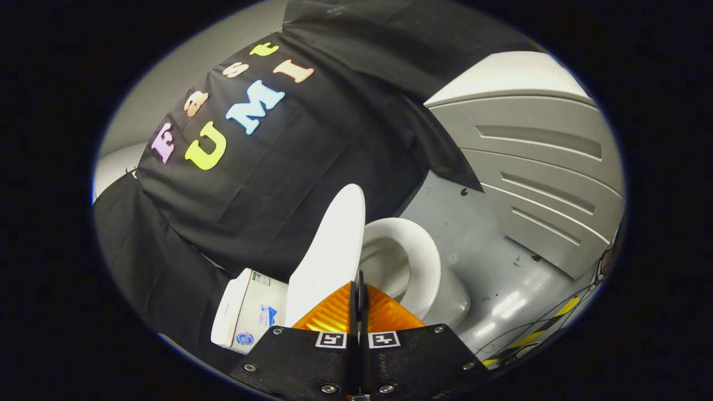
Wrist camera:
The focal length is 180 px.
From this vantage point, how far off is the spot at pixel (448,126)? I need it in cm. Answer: ~26.7 cm
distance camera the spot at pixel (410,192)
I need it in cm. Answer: ~125.2 cm
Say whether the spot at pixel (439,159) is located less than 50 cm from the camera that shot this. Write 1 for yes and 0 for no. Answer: 0
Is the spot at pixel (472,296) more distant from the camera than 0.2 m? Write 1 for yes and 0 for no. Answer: 1
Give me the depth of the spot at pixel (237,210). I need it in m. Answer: ~0.927 m
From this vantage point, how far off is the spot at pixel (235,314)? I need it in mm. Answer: ~294 mm
